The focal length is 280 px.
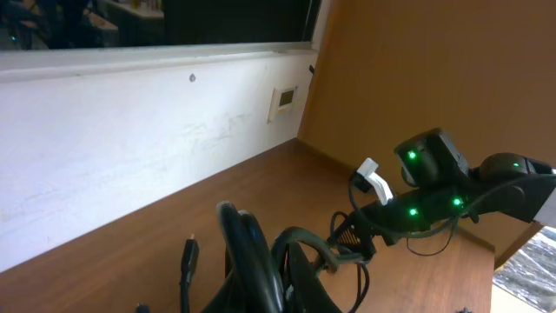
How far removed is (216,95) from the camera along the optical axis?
2.490ft

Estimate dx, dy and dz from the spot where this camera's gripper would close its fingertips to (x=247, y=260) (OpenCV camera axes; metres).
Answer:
(-0.007, -0.008, -0.026)

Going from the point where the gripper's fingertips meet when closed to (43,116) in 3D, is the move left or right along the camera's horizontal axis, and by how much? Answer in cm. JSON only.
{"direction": "left", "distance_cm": 39.4}

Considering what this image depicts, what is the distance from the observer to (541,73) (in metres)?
0.725

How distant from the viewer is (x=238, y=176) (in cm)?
93.5

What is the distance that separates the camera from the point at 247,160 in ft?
3.365

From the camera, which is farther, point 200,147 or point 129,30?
point 200,147

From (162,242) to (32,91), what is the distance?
0.391 m

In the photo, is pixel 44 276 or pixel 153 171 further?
pixel 153 171

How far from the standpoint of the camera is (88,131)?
0.537 metres

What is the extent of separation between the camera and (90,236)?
0.630m

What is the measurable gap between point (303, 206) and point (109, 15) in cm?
67.7

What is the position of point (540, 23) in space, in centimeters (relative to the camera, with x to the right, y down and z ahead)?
(65.5, -33.4, 69.9)

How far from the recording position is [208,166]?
0.873m

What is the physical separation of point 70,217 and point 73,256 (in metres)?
0.081

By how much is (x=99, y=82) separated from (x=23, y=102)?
0.115 m

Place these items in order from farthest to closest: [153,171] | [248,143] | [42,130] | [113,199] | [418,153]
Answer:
[248,143] > [153,171] > [113,199] > [42,130] > [418,153]

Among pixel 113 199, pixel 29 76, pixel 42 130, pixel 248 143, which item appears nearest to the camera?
pixel 29 76

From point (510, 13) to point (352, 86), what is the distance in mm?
473

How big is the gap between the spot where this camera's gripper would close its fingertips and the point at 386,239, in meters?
0.366

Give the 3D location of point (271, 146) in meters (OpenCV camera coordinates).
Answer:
(-0.028, -0.042, 1.122)

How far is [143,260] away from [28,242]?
21.4 cm

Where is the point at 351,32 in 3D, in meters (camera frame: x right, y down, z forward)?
(0.257, -0.440, 0.993)

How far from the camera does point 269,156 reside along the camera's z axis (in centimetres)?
108.3

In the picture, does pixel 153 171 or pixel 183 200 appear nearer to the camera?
pixel 153 171

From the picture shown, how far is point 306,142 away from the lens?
1.246 meters

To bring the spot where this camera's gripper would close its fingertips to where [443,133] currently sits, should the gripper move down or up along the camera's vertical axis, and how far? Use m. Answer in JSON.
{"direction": "up", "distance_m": 0.067}
